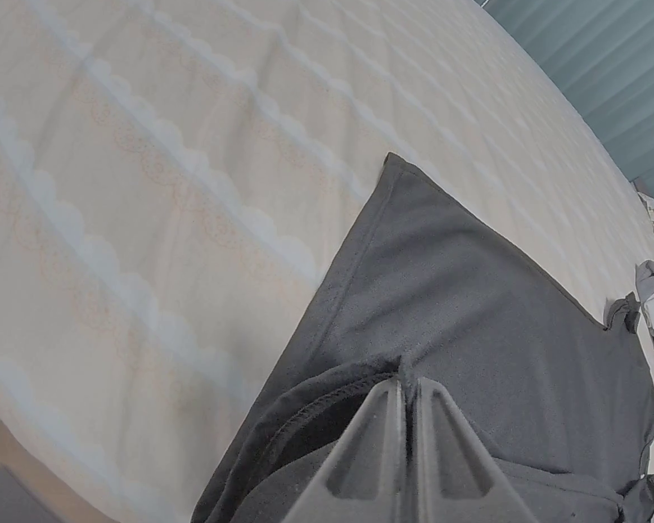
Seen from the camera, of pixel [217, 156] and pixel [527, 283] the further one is pixel [527, 283].
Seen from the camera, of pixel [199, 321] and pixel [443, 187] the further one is pixel [443, 187].
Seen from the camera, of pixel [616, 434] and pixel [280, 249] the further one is pixel [616, 434].
